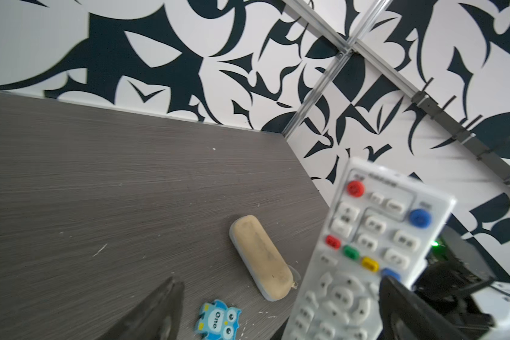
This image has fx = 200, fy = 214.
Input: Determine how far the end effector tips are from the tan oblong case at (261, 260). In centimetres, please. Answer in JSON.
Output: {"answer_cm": 35.1}
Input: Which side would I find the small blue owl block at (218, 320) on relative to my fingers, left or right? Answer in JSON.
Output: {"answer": "left"}
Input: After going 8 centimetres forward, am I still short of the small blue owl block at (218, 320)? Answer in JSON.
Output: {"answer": true}
